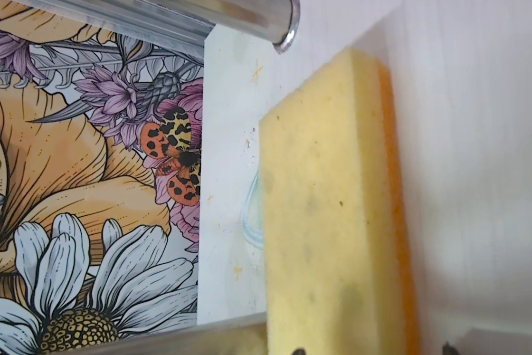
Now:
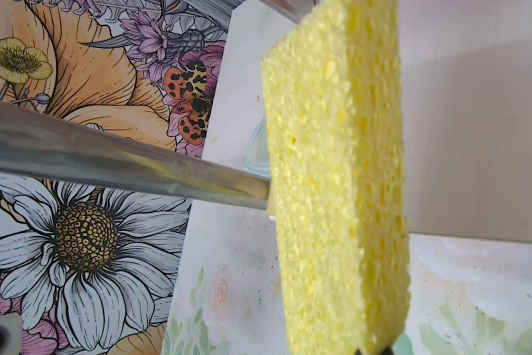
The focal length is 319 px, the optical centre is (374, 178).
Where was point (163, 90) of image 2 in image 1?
[142, 152]
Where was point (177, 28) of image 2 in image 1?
[145, 76]
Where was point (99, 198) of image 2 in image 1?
[89, 299]
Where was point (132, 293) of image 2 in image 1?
out of view
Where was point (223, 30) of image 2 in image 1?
[199, 65]
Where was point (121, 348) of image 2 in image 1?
out of view
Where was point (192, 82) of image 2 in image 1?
[174, 135]
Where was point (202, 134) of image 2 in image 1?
[196, 191]
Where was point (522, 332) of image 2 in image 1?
out of view
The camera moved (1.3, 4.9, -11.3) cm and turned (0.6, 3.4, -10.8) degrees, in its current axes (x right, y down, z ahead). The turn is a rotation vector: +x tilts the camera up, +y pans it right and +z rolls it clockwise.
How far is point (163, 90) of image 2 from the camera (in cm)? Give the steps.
Match in image 1: (142, 152)
Lens distortion: small
Corrected for the turn = (142, 152) rotated by (-0.6, -3.4, 10.8) degrees = (121, 107)
Disparity in x = 121 − 163 = -42 px
Pixels from centre = 121 − 374 = -253 px
Depth = (focal length × move right − pixels from centre × move ahead) ÷ disparity = (319 × 1.3 − (-253) × (-11.3)) ÷ (-42) = (414.7 − 2858.9) ÷ (-42) = -2444.2 ÷ (-42) = 58.2 cm
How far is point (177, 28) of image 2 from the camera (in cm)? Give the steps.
Match in image 1: (145, 76)
Lens distortion: small, but non-square pixels can throw off triangulation
Depth ≈ 60.2 cm
